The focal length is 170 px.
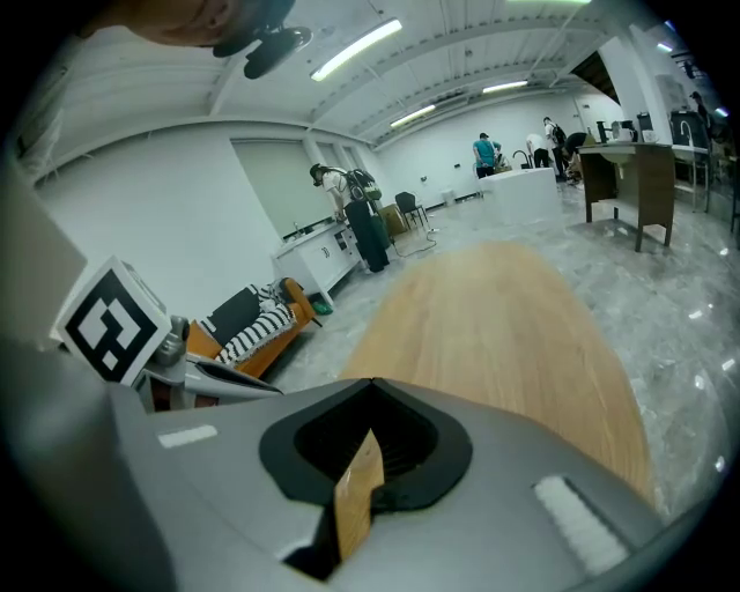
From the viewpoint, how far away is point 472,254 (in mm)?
550

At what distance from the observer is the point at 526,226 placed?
1.502m

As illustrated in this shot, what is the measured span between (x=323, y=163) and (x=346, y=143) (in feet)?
4.588

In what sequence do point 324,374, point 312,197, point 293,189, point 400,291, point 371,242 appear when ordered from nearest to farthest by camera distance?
point 400,291 < point 324,374 < point 371,242 < point 293,189 < point 312,197

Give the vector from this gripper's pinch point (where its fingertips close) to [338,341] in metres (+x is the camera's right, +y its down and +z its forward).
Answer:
(-0.253, 0.313, 1.153)

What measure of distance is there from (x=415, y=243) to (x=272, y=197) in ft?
7.259

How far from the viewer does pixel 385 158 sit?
4455mm

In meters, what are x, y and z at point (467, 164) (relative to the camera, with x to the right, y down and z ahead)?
(2.591, -3.511, 3.783)

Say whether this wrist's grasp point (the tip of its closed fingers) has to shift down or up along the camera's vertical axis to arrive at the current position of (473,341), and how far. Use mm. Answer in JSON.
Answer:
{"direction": "down", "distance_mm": 34}

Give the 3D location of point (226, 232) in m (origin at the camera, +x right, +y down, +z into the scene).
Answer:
(-1.509, -0.615, 1.423)

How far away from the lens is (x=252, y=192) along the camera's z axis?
1684 mm

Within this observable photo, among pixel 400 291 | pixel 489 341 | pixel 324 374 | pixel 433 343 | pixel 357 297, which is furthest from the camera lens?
pixel 357 297

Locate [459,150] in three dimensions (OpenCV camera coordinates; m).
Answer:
(2.351, -3.862, 3.660)

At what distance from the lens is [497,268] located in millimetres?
420

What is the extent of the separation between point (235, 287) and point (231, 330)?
441mm

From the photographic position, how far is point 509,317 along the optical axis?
10.98 inches

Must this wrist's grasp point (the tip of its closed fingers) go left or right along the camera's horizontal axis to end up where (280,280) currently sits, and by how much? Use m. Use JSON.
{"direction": "left", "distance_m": 0.759}

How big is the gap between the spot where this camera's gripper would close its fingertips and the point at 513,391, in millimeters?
223

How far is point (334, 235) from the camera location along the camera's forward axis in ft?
6.930

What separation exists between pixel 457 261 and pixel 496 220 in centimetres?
219.8

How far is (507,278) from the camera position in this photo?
1.220 feet

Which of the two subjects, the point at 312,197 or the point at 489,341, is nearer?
the point at 489,341

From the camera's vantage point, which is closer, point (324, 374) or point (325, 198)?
point (324, 374)

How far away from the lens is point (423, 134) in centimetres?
371.7

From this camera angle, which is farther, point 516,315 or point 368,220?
point 368,220

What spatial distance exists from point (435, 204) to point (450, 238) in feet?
11.141

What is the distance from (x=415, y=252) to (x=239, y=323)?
2.140 metres
